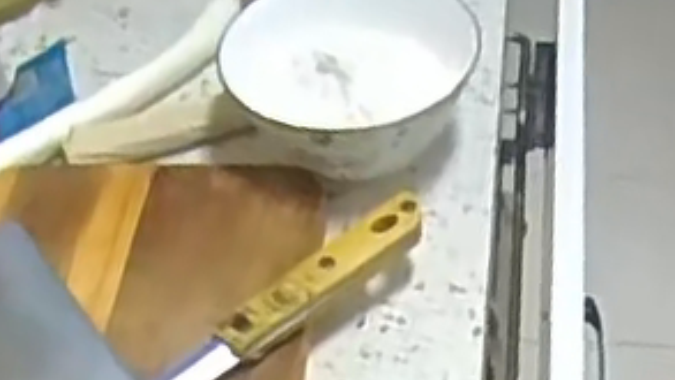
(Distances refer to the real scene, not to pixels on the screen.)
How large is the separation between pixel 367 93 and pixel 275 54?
0.229 ft

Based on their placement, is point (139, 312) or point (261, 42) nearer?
point (139, 312)

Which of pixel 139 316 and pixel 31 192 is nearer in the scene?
pixel 139 316

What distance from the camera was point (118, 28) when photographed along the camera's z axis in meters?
0.861

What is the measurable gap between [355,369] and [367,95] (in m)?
0.149

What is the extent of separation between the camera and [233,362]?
0.611 meters

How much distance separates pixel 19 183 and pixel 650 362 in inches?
45.80

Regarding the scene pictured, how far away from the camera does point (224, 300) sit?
650 mm

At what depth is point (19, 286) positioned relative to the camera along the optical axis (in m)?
0.716

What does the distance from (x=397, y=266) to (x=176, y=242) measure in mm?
120

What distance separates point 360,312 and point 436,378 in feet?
0.188

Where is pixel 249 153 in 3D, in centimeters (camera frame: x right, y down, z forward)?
(-5.2, -2.2, 77.7)

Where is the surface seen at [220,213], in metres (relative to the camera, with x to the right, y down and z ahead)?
(-0.064, 0.013, 0.710)

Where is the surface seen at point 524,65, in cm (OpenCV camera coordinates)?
(16.3, -10.8, 113.9)

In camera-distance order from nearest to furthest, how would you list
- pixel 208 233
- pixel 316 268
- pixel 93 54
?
1. pixel 316 268
2. pixel 208 233
3. pixel 93 54

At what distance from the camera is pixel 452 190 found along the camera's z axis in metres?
0.739

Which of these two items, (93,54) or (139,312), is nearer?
(139,312)

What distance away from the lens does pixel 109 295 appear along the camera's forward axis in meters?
0.672

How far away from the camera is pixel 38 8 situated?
0.902m

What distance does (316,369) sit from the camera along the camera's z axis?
25.37 inches

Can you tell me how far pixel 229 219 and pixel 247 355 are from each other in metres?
0.108

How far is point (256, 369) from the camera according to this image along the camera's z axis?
24.94 inches

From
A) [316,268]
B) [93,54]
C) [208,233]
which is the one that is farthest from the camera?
[93,54]
